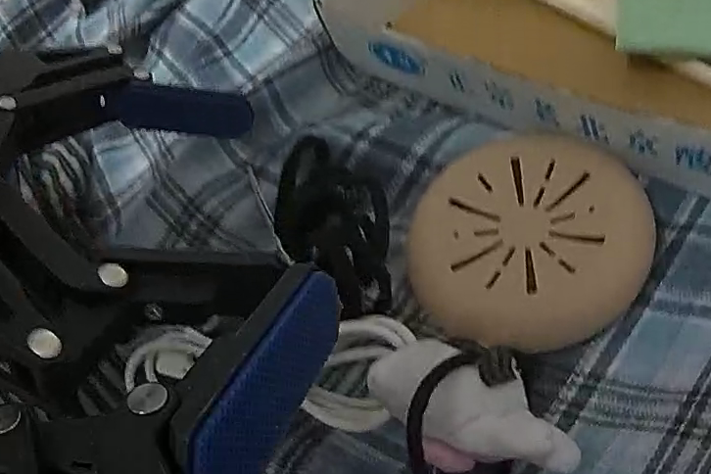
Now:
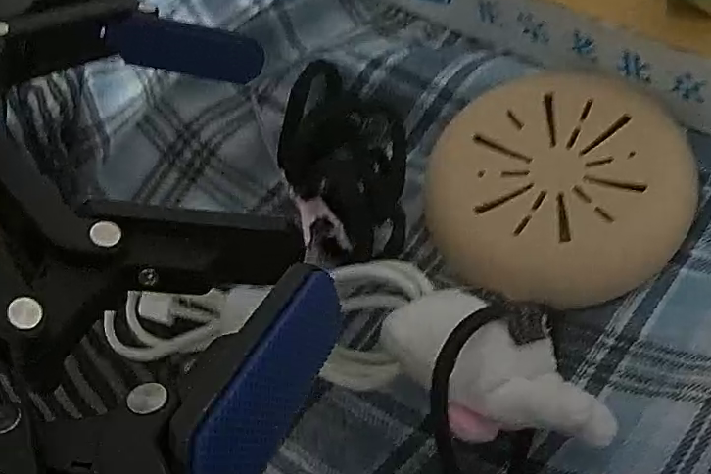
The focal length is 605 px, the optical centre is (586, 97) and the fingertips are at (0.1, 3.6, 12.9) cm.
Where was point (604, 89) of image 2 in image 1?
[566, 149]
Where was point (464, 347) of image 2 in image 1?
[437, 388]
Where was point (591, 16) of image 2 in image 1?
[548, 84]
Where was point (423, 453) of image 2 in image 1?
out of view
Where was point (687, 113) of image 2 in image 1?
[645, 165]
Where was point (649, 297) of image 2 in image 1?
[615, 338]
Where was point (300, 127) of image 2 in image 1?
[292, 197]
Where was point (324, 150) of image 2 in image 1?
[315, 222]
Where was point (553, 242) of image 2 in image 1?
[522, 293]
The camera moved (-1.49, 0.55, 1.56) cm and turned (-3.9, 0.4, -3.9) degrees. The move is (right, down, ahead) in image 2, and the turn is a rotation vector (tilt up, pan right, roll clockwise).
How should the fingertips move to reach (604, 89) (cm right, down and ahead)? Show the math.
Same point in image 1: (566, 149)
Lens distortion: small
Without the rotation = (566, 149) rotated by (3.9, -0.4, 3.9) degrees = (560, 106)
Disparity in x = 560 - 604 = -44 px
Pixels from centre = 560 - 586 = -26 px
Depth = (focal length × move right - pixels from centre × move ahead) / disparity = (605 × (-1.49) - (-26) × 1.56) / (-44) = (-901.45 - (-40.56)) / (-44) = -860.89 / (-44) = 19.6 cm
Right of the camera = (x - centre x) × depth / focal length = (604 - 586) × 19.6 / 605 = 0.6 cm
Down from the camera = (y - centre y) × depth / focal length = (89 - 97) × 19.6 / 605 = -0.3 cm
Offset = (right, down, depth) - fingertips = (0.6, -0.3, 19.6) - (0.1, 3.6, 12.9) = (0.5, -3.9, 6.7) cm
If I closed now, would that point be between the fingertips? no
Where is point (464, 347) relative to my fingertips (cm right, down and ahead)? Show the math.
Same point in image 1: (437, 388)
Lens distortion: too large to triangulate
Depth by eye ≈ 11.4 cm
Right of the camera ≈ -2.5 cm
Down from the camera ≈ 5.1 cm
Offset = (right, down, depth) - fingertips = (-2.5, 5.1, 11.4) - (0.1, 3.6, 12.9) = (-2.6, 1.5, -1.5) cm
If I closed now, would that point be between the fingertips? maybe
